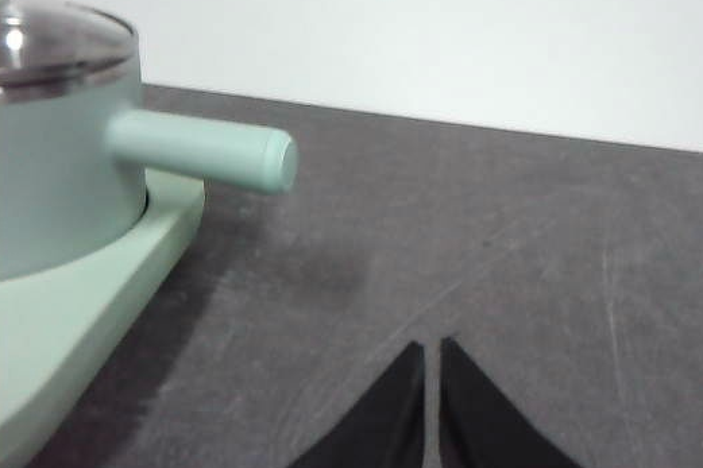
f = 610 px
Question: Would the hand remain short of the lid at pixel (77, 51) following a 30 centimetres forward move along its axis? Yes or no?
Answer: no

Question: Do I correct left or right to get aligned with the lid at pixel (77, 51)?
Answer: left

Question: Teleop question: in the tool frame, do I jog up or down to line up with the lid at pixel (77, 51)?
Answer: up

